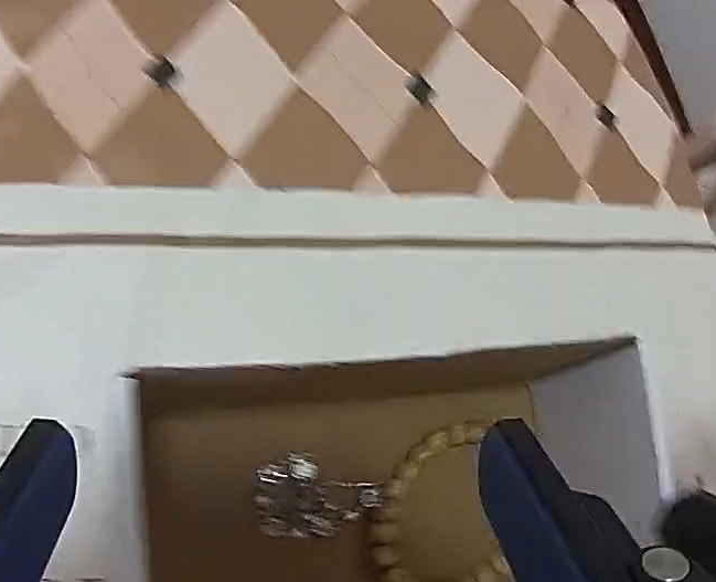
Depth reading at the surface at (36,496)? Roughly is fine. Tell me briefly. 9cm.
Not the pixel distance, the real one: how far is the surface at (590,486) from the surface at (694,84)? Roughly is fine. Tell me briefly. I'd say 90cm.
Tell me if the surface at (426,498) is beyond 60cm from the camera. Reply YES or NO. NO
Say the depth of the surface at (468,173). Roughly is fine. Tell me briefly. The surface at (468,173) sits about 31cm away.
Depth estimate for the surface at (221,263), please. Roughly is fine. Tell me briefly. Looks like 25cm.
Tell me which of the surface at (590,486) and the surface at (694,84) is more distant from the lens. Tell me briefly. My answer is the surface at (694,84).
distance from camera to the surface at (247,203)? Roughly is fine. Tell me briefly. Close to 26cm.
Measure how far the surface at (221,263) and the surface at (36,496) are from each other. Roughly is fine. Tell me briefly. Close to 17cm.
